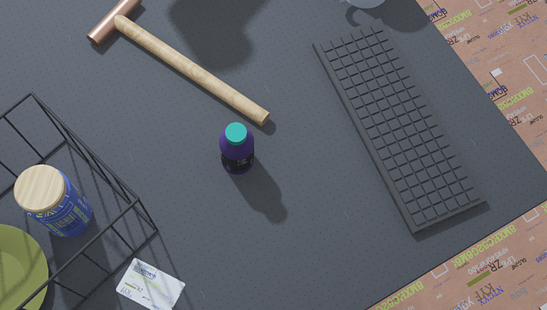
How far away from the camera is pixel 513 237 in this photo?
5.842ft

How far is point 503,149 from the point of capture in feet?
3.159

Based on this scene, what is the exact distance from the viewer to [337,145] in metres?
0.955

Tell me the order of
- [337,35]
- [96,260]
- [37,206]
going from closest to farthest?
[37,206] → [96,260] → [337,35]

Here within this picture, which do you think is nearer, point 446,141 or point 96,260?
point 96,260

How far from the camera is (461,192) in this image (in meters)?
0.919

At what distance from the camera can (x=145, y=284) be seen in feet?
2.838

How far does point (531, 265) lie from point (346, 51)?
1.106 m

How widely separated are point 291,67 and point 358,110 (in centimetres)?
13.9

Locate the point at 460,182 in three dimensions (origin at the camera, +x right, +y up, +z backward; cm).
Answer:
(28.9, -4.2, -92.2)

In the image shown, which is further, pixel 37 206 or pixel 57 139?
pixel 57 139

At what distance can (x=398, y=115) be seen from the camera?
0.959 m

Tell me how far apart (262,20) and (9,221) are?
521mm

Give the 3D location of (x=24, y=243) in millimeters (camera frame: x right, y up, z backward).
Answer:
(-361, -128, -866)

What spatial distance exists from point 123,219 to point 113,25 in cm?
33.1

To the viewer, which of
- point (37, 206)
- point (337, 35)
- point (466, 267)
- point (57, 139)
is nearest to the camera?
point (37, 206)

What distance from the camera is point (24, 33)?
3.306 feet

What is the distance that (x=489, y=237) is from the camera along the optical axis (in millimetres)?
1778

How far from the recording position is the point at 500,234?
178.3 centimetres

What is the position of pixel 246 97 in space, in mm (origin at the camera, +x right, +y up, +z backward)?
(-43, 92, -958)

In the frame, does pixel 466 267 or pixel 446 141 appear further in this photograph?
pixel 466 267

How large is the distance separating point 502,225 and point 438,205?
0.353 ft

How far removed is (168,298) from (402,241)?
0.358m
